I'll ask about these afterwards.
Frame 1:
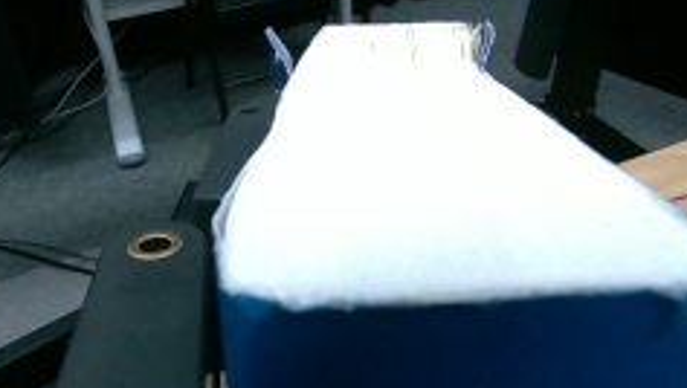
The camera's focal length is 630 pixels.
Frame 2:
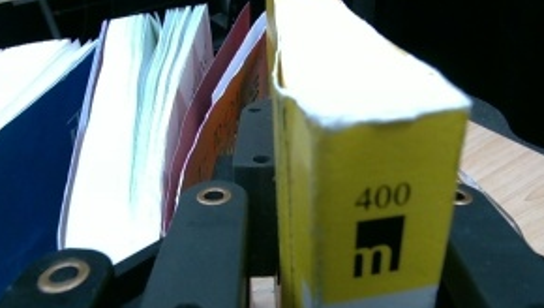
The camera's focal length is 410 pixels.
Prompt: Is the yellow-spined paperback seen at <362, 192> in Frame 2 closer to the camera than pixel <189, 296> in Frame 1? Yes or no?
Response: yes

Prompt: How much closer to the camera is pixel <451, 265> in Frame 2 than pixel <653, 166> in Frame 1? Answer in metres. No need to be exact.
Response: 0.5 metres

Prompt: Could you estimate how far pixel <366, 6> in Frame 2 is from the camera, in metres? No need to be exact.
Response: 1.3 metres

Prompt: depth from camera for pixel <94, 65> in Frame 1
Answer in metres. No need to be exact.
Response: 1.9 metres

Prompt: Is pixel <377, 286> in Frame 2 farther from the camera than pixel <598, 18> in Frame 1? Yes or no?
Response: no

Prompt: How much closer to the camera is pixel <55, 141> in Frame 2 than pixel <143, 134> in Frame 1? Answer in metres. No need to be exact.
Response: 1.6 metres

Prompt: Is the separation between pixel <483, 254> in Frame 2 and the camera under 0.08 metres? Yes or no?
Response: yes

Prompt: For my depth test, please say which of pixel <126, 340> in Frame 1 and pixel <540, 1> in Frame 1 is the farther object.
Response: pixel <540, 1> in Frame 1

